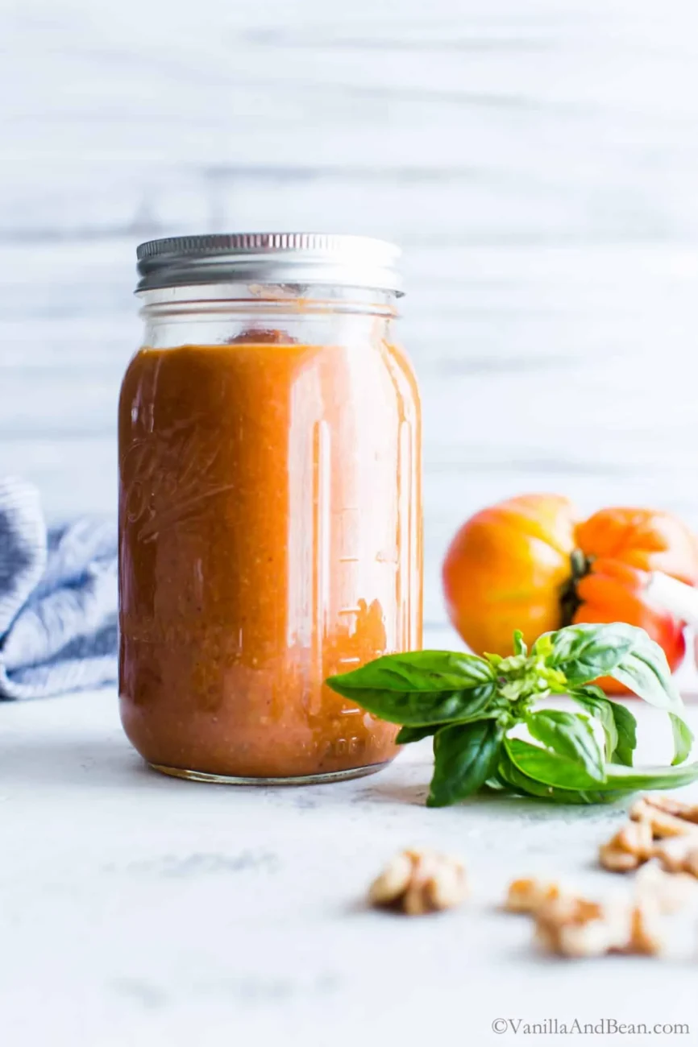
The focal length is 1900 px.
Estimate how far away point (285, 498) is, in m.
0.619
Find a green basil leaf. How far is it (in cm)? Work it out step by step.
Pixel: (421, 687)
Edges: (330, 687), (494, 687)
Size in the image = 494 - 330 = 164 px
Actual size ≈ 5.2 cm
Distance = focal length · actual size / size in the image = 1900 · 5.2 / 164 = 60.2 cm
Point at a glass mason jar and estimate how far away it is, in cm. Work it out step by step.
Pixel: (265, 506)
Edges: (248, 782), (278, 233)
Size in the image = √((278 - 248)² + (782 - 233)²) = 550 px
Actual size ≈ 18.1 cm
Distance = focal length · actual size / size in the image = 1900 · 18.1 / 550 = 62.5 cm
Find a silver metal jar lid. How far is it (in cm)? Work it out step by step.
Pixel: (268, 260)
Edges: (139, 260), (396, 260)
Size in the image = 396 - 139 = 257 px
Actual size ≈ 8.4 cm
Distance = focal length · actual size / size in the image = 1900 · 8.4 / 257 = 62.1 cm
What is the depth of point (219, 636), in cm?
62.0
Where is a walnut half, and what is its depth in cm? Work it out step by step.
Pixel: (597, 928)
Edges: (536, 925), (658, 930)
Size in the image = √((658 - 536)² + (930 - 925)²) = 122 px
Actual size ≈ 3.2 cm
Distance = focal length · actual size / size in the image = 1900 · 3.2 / 122 = 49.8 cm
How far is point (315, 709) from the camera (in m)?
0.623
